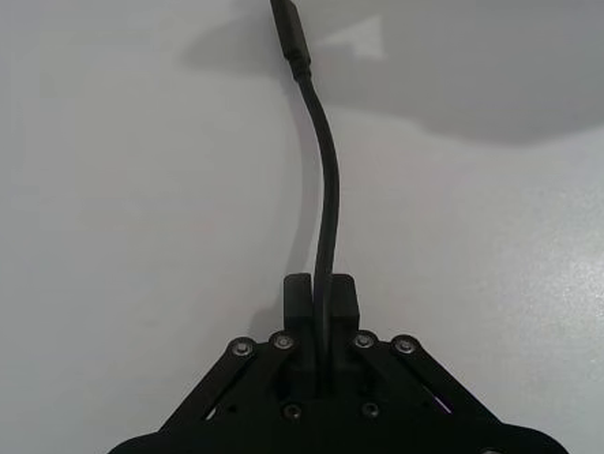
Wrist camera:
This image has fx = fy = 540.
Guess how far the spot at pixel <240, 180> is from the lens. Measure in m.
approximately 0.208 meters

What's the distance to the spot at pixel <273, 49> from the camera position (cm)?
approximately 22.3 centimeters

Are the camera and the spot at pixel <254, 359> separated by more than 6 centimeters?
yes

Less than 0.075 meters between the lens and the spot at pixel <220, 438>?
no

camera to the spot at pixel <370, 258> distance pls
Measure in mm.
approximately 192 millimeters

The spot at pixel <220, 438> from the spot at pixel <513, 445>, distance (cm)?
approximately 6.0 centimeters

